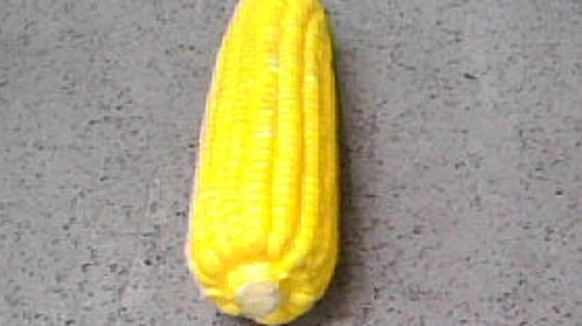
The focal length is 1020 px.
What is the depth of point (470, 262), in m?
0.361
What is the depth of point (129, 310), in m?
0.356
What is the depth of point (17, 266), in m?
0.371
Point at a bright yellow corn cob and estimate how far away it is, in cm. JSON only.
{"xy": [265, 227], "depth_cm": 31.5}
